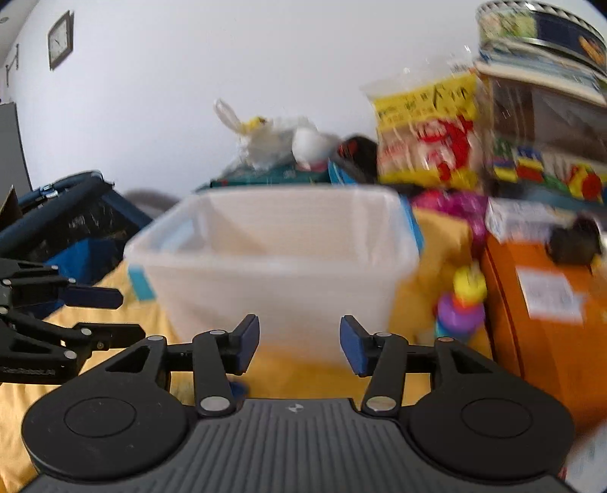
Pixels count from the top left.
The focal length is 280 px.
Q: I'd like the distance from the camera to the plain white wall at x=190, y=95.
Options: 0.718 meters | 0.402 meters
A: 0.718 meters
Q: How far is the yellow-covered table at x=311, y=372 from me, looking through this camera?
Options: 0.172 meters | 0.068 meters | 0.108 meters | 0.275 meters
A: 0.275 meters
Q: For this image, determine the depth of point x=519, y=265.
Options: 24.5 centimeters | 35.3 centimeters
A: 24.5 centimeters
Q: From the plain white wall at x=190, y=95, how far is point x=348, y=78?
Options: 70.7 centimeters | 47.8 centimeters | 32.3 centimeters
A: 47.8 centimeters
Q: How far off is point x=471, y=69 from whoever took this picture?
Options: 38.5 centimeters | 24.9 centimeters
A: 38.5 centimeters
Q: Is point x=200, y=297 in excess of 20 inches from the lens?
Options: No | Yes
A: No
